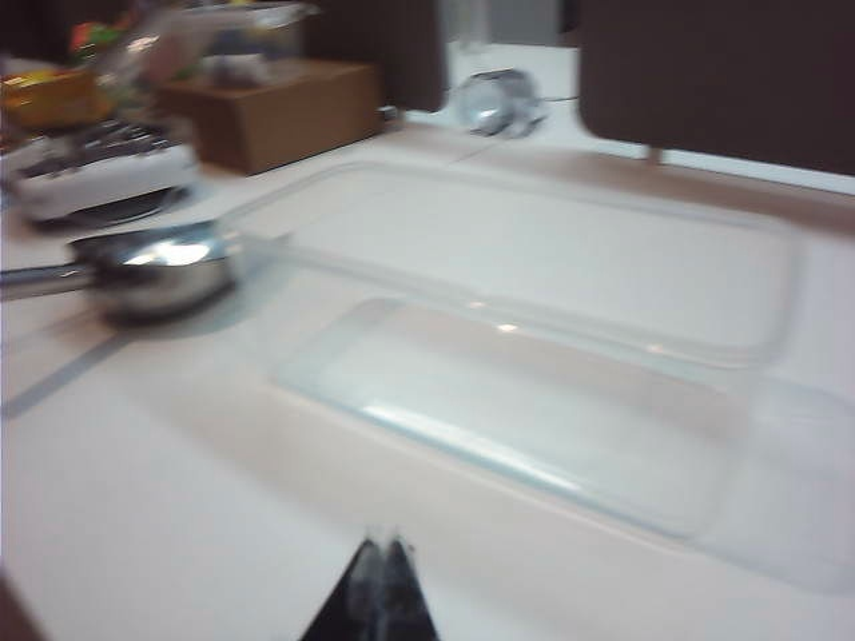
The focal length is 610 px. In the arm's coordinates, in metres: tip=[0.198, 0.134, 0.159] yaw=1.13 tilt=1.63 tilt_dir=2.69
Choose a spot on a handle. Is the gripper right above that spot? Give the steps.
Handle: pixel (36, 281)
Spot straight below the gripper: below the image
Error right in the image ≈ -0.245 m
Error up in the image ≈ 0.270 m
Image right, in the arm's axes = (cos(yaw), sin(yaw)) = (cos(1.13), sin(1.13)) = (0.427, 0.904)
Image up, in the arm's axes = (-sin(yaw), cos(yaw)) = (-0.904, 0.427)
Move = error right · image right + error up · image up = -0.245 · (0.427, 0.904) + 0.270 · (-0.904, 0.427) = (-0.349, -0.106) m
Goal = tip + move = (0.198, 0.134) + (-0.349, -0.106) = (-0.151, 0.028) m
Distance to move = √((-0.349)² + (-0.106)²) = 0.365 m
Lined up (within 0.02 m)? 0.365 ≥ 0.02, so no
